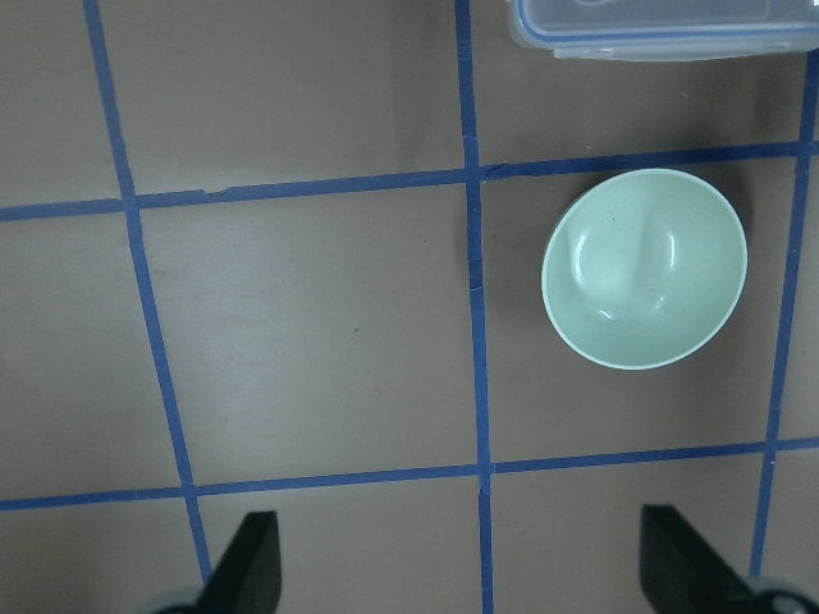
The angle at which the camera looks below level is 73 degrees.
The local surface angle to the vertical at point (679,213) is 33 degrees.
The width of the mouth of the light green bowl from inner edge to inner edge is 0.127 metres.
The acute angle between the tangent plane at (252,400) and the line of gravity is 90 degrees.
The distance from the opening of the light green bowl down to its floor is 0.053 metres.
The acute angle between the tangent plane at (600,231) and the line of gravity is 86 degrees.
